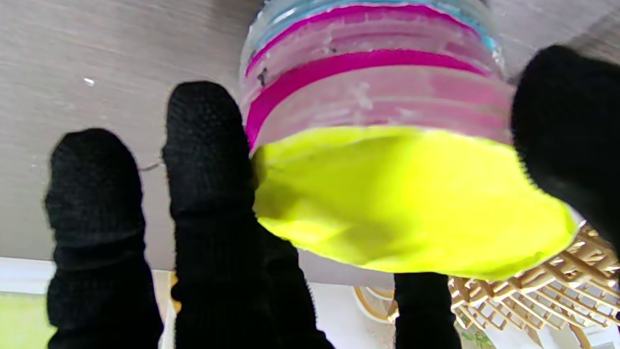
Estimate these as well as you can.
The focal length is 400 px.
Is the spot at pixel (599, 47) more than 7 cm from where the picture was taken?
Yep

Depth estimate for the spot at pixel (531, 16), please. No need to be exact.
13 cm

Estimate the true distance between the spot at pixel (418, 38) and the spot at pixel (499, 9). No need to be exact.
5 cm

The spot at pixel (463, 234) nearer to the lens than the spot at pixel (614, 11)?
Yep

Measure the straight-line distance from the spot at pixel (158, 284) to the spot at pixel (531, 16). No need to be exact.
53 cm

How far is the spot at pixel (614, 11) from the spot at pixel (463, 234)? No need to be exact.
9 cm

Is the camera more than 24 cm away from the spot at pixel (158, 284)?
Yep

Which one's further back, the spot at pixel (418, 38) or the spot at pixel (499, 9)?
The spot at pixel (499, 9)

